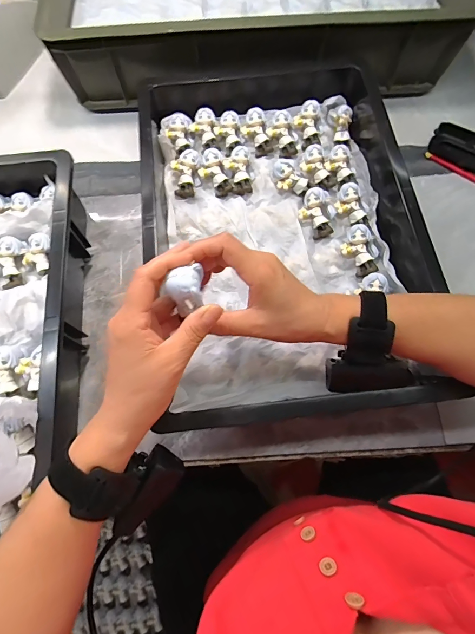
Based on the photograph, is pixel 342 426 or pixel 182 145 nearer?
pixel 342 426

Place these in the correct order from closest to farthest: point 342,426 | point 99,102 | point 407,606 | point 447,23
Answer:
point 407,606, point 342,426, point 447,23, point 99,102

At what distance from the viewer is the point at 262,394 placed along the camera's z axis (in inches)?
14.18

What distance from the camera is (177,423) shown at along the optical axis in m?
0.295

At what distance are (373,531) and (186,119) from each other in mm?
495

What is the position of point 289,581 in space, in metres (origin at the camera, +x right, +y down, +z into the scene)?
(0.035, 0.178, 0.235)

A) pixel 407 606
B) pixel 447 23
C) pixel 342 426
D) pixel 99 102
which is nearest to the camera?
pixel 407 606

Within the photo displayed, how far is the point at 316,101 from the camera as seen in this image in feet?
1.457

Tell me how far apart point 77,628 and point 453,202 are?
3.505 ft

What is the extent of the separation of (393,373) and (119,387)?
0.237 meters

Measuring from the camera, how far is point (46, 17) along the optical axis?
0.417 m

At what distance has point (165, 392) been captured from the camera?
0.801 ft

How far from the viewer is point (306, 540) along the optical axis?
0.257 metres

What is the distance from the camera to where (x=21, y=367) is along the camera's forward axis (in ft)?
1.143

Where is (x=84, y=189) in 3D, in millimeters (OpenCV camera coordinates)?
(-214, -179, 471)

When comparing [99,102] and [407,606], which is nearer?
[407,606]

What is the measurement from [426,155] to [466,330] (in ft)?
1.039

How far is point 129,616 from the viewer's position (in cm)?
74.8

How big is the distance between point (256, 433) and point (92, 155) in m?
0.438

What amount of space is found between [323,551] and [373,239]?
320 millimetres

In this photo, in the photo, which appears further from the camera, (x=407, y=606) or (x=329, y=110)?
(x=329, y=110)

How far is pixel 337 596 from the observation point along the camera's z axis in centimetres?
22.0

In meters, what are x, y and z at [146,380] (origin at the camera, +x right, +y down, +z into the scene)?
(-0.062, 0.043, 0.235)
